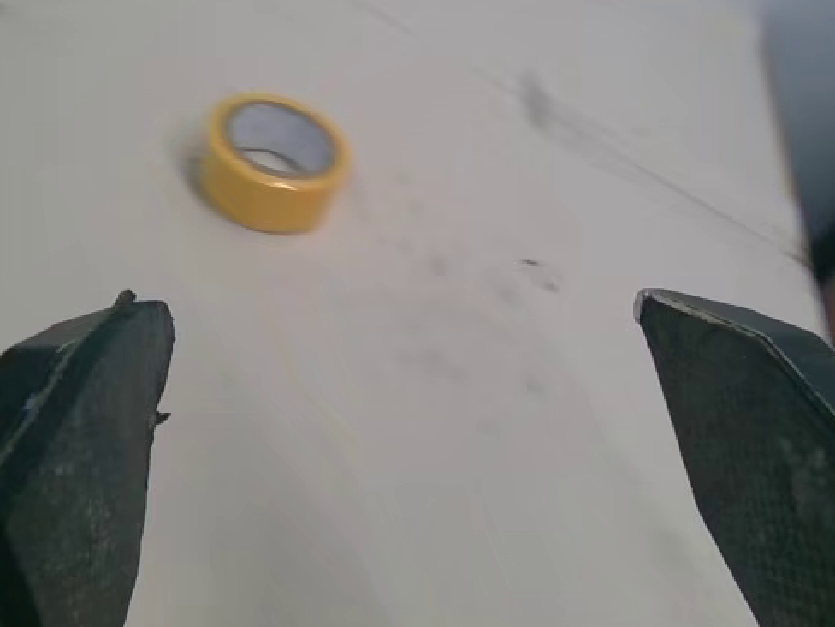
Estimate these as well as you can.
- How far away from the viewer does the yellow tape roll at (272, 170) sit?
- around 196 mm
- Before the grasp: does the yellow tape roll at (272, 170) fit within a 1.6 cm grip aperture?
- nope
